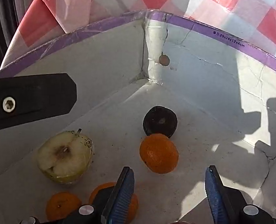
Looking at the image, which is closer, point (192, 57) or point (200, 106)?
point (192, 57)

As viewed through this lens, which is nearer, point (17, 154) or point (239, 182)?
point (239, 182)

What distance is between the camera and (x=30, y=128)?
228mm

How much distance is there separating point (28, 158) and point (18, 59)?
12.6 centimetres

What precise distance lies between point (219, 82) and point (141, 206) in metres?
0.173

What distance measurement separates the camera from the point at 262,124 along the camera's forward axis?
20.7 cm

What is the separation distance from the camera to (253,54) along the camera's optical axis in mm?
185

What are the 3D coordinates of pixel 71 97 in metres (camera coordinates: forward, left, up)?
(0.093, 0.032, 0.007)

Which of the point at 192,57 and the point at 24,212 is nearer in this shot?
the point at 24,212

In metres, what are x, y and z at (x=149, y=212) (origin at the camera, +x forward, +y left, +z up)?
(0.184, -0.008, -0.100)

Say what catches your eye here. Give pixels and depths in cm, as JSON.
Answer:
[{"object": "white box", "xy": [275, 79], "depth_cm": 17.3}]

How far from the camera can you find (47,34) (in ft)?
0.658

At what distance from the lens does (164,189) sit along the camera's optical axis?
7.92 inches

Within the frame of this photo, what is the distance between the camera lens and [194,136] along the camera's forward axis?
0.813 feet

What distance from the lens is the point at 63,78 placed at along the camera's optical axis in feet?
0.289

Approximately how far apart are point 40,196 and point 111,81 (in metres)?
0.182

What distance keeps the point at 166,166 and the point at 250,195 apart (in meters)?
0.104

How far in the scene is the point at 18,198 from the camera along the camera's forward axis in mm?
192
